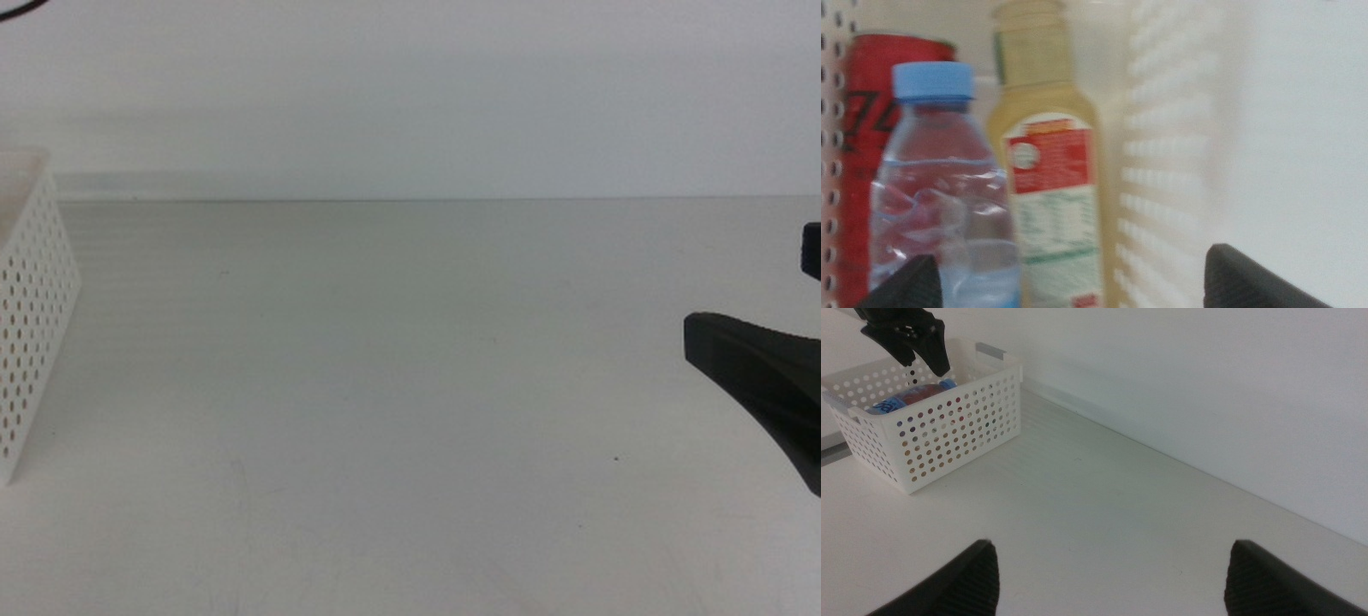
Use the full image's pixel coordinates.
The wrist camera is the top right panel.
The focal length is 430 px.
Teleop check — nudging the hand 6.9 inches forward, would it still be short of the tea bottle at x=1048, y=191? Nope
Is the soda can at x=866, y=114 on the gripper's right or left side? I'm going with left.
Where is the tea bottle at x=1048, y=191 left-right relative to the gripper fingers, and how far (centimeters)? 1.1 centimeters to the left or so.
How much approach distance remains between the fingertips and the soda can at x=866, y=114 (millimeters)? About 116 millimeters.
